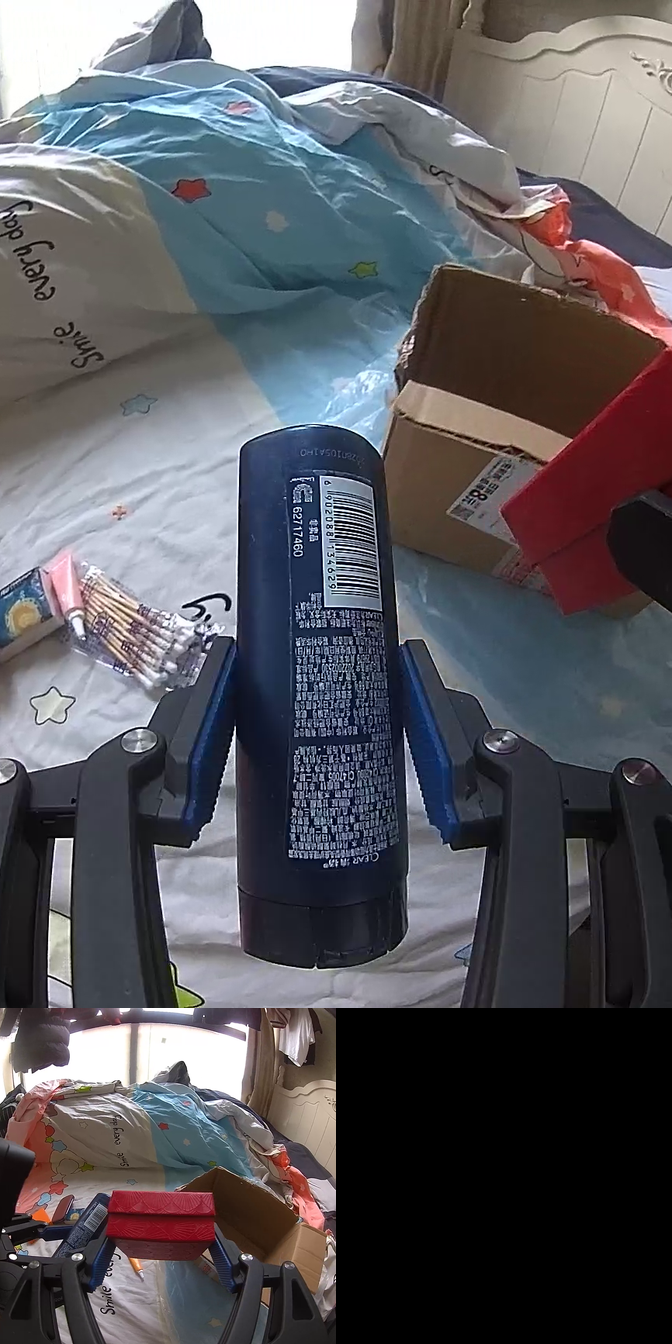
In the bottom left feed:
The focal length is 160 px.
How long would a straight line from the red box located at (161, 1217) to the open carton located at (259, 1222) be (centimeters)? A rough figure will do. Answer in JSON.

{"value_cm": 35}

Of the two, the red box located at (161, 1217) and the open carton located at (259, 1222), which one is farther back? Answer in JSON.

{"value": "open carton"}

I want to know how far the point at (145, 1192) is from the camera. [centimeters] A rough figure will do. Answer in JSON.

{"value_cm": 10}

